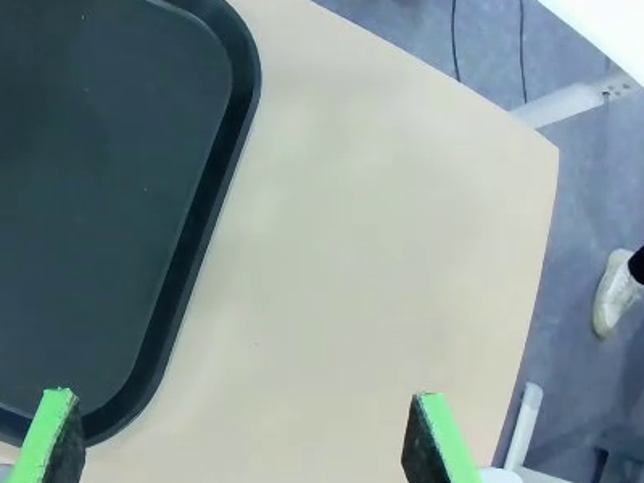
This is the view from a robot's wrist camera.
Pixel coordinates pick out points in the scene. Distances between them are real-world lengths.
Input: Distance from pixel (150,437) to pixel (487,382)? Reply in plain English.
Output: Just about 8.8 inches.
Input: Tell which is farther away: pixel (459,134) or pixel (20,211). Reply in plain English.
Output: The more distant is pixel (459,134).
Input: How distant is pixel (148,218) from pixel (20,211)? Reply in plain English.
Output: Roughly 2.7 inches.
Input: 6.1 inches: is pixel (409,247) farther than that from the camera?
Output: yes
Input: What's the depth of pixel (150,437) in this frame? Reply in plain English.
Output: 11.6 inches, roughly.
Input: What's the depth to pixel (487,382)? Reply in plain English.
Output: Somewhere near 15.1 inches.
